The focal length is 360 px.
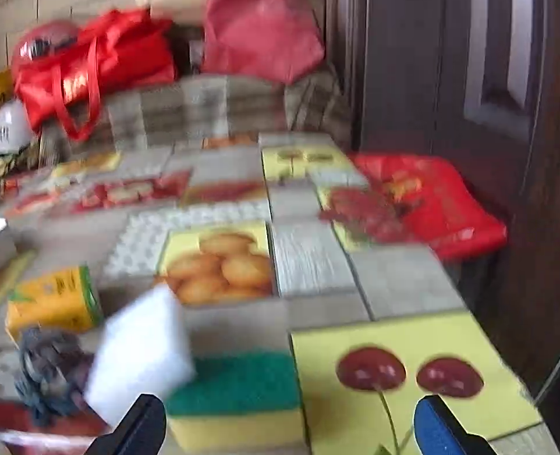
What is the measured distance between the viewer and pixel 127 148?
0.769 meters

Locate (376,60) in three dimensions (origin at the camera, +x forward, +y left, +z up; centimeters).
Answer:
(69.1, -19.8, 36.5)

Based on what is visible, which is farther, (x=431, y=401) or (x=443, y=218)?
(x=443, y=218)

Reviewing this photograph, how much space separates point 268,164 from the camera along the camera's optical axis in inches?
20.30

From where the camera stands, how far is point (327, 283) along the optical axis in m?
0.258

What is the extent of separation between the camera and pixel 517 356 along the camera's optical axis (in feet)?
1.040

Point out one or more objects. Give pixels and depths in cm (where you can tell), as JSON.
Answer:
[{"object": "green-topped yellow sponge", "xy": [236, 402], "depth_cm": 13.6}, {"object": "yellow tissue pack", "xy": [56, 300], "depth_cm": 21.5}, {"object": "white foam block", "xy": [142, 352], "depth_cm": 14.4}, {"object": "red plastic bag", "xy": [433, 210], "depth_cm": 60.3}, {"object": "grey knotted rope toy", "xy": [52, 367]}]

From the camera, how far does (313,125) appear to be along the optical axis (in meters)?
0.734

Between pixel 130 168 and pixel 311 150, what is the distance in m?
0.302

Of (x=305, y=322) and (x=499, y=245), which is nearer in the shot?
(x=305, y=322)

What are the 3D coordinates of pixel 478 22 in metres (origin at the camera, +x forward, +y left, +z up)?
(0.529, -0.363, 0.415)

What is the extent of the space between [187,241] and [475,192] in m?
0.544

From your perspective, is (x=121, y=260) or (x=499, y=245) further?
(x=499, y=245)

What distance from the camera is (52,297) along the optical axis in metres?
0.218

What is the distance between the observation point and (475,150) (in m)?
0.604

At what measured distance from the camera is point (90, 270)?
0.296 metres

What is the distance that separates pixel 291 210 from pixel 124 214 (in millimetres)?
194

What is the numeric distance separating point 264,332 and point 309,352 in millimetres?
33
